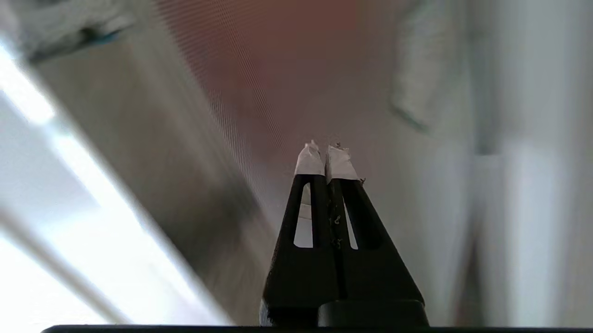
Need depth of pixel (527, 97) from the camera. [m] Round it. Its depth is about 0.51 metres.
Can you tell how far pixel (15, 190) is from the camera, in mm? That's 856 millimetres.
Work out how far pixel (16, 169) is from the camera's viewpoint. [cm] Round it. The depth is 83 centimetres.
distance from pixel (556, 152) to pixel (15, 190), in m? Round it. approx 1.29 metres
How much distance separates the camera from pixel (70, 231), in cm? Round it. Estimated at 93 centimetres.
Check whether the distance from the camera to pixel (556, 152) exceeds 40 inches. No.
